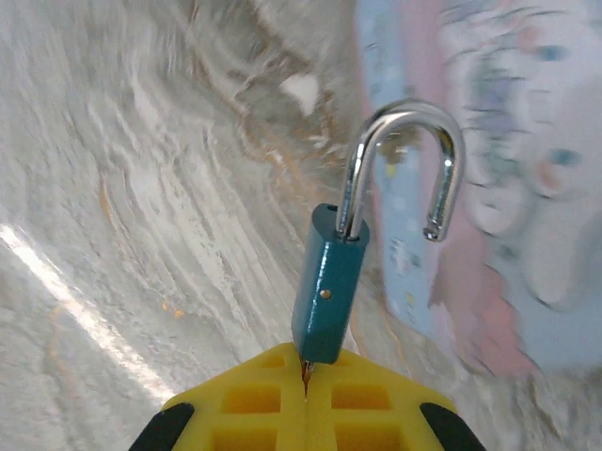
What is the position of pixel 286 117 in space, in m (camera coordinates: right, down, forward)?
(-0.008, -0.054, 0.186)

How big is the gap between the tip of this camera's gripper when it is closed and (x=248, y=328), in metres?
0.09

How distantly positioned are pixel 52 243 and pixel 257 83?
126 millimetres

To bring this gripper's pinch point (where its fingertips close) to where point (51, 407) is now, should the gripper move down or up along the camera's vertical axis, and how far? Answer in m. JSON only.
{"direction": "down", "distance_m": 0.049}

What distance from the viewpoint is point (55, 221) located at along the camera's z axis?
173 mm

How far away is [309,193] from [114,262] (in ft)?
0.33

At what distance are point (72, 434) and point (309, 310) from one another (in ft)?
0.55

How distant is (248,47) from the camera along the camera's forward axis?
0.611ft

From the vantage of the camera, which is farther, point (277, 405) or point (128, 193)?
point (128, 193)

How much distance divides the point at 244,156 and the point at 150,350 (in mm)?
104

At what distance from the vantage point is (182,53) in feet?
0.60

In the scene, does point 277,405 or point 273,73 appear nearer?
point 277,405

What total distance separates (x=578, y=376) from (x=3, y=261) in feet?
0.96

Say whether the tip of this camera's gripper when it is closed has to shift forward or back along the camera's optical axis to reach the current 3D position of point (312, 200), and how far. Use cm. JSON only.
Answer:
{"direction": "forward", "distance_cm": 9.2}

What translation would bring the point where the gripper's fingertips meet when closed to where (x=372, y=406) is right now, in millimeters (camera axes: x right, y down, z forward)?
(13, 0, -21)

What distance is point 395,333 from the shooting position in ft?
0.61

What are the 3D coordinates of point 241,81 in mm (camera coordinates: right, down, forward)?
(-31, -73, 185)

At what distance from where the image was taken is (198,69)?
183 millimetres

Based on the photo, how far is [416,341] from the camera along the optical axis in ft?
0.61

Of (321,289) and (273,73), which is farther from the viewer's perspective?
(273,73)

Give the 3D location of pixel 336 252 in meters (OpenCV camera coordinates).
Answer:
(0.006, 0.005, 0.063)

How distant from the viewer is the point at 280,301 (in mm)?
181

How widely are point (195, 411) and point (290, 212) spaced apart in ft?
0.42

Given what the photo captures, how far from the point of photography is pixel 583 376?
0.632 ft

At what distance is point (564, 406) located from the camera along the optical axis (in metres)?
0.19
